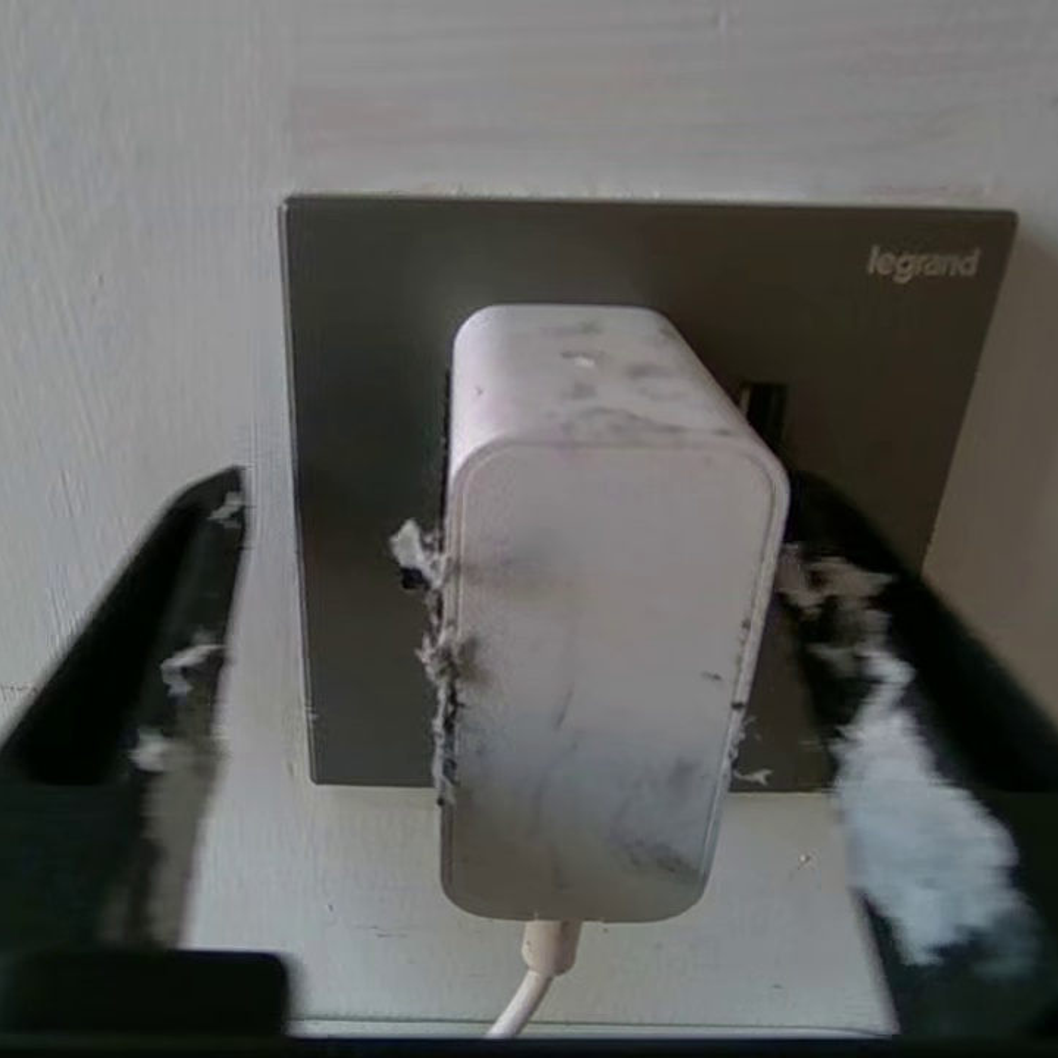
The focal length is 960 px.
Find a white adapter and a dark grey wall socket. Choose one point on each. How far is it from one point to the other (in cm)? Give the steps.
White adapter: at (614, 519), depth ≈ 8.2 cm
Dark grey wall socket: at (829, 299), depth ≈ 11.5 cm
Difference across the image ≈ 4.3 cm
Depth difference = 11.5 - 8.2 = 3.3 cm
Total distance = √(difference across the image² + depth difference²) = √(4.3² + 3.3²) = 5.4 cm
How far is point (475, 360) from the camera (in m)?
0.100
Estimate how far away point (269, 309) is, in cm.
12.5
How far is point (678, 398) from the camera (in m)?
0.088
